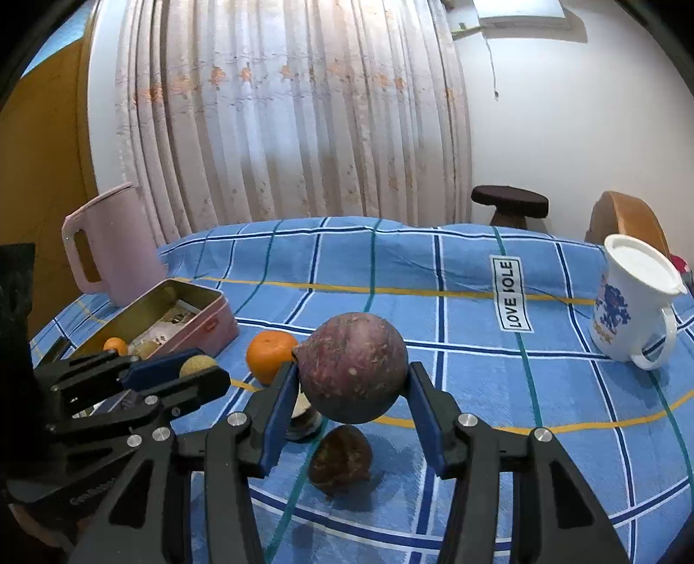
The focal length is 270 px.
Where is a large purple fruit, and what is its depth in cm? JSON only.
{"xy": [353, 366], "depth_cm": 9.6}
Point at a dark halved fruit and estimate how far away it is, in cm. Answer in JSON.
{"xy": [340, 460], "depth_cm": 12.2}
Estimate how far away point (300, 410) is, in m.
0.15
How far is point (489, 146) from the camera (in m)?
1.80
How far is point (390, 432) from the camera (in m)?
0.16
